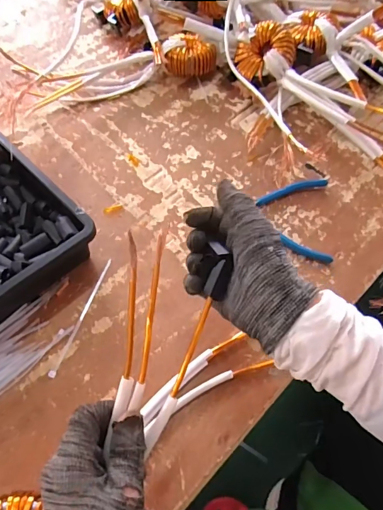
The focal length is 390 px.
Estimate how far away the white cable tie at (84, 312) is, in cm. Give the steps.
Endpoints: (110, 258), (49, 378)
True size ≈ 15.0 cm
Size in the image = √((110 − 49)² + (378 − 258)²) = 135 px
Distance = focal length × true size / size in the image = 390 × 15.0 / 135 = 43.3 cm
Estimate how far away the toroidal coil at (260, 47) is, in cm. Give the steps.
Endpoints: (234, 62), (293, 37)
True size ≈ 10.0 cm
Size in the image = √((293 − 234)² + (62 − 37)²) = 64 px
Distance = focal length × true size / size in the image = 390 × 10.0 / 64 = 60.9 cm
